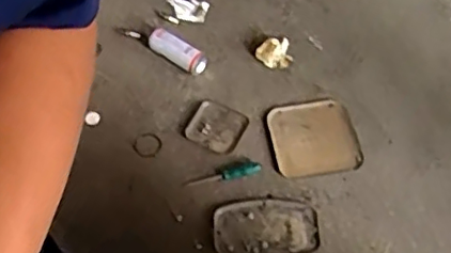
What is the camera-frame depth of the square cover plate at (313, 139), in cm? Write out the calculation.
Edge pixels: (270, 149), (357, 135)
True span across the view ≈ 22.0 cm
Span in pixels = √((357 − 270)² + (149 − 135)²) = 88 px
Focal length ≈ 650 px
Depth = focal length × true span / span in pixels = 650 × 22.0 / 88 = 162.5 cm
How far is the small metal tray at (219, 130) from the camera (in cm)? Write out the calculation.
Edge pixels: (191, 114), (239, 140)
True span across the view ≈ 14.0 cm
Span in pixels = √((239 − 191)² + (140 − 114)²) = 55 px
Depth = focal length × true span / span in pixels = 650 × 14.0 / 55 = 165.5 cm
